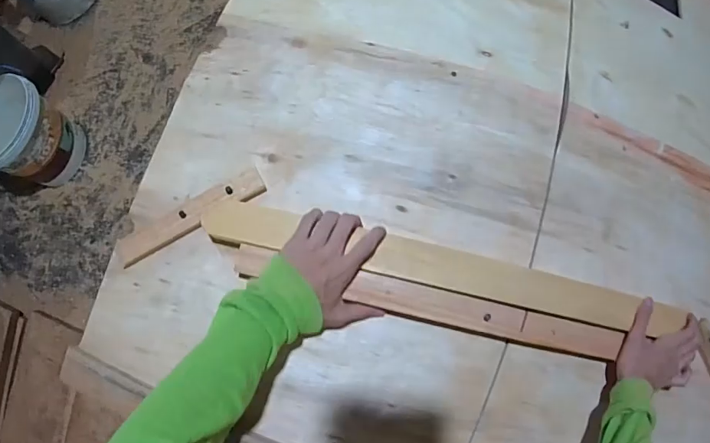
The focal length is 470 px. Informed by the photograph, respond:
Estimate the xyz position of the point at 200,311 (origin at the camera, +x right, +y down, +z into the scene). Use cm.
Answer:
(-18.7, 10.9, 54.3)

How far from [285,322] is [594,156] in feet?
1.551

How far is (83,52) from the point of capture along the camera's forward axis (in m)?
1.463

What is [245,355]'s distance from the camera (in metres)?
0.413

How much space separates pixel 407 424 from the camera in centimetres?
52.8

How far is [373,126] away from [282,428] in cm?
39.2

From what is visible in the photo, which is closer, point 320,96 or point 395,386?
point 395,386

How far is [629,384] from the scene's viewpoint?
487mm

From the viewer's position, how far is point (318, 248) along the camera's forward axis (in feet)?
1.646

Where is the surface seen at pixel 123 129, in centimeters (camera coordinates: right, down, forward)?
(-75.9, -32.1, 141.2)

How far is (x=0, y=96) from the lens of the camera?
42.23 inches

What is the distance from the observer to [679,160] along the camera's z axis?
0.609m

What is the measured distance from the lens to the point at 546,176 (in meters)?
0.588

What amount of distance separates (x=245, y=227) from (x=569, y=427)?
493 mm

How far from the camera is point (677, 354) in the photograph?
504 mm

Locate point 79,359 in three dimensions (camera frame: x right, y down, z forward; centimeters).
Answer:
(-35.3, 17.9, 51.6)

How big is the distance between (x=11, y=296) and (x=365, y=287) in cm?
141.3

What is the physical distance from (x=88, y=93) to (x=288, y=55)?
1192 mm

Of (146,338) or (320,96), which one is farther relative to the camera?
(320,96)

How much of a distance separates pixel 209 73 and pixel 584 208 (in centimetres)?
54.0
